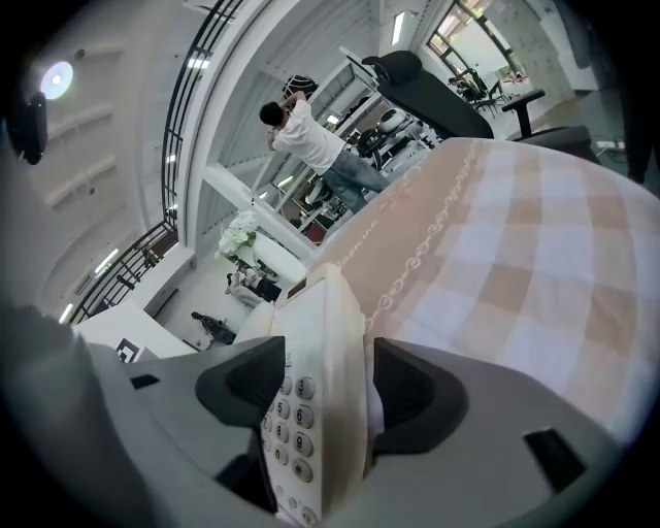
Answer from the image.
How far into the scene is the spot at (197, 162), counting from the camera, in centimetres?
155.5 cm.

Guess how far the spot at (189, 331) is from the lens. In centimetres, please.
I'd say 322.2 cm.

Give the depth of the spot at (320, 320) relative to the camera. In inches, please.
Maybe 4.2 in.

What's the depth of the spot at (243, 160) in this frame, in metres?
Around 2.730 m.

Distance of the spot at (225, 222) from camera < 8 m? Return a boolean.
true

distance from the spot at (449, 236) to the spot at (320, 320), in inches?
Looks like 5.6 in.

